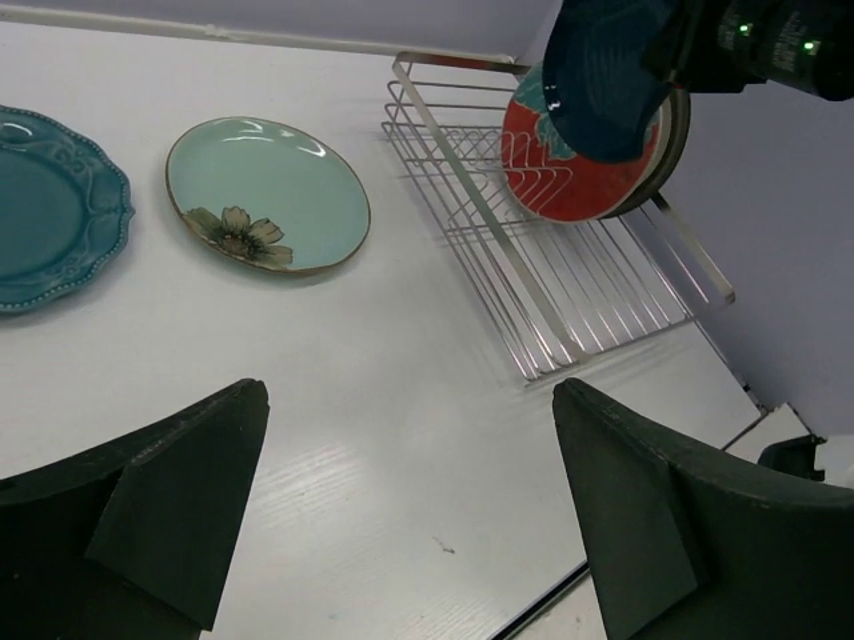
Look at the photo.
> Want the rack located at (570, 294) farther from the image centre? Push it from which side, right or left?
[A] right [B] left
[B] left
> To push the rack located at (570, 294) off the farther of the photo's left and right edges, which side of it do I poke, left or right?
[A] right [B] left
[A] right
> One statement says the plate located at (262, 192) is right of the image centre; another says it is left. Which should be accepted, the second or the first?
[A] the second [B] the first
[A] the second
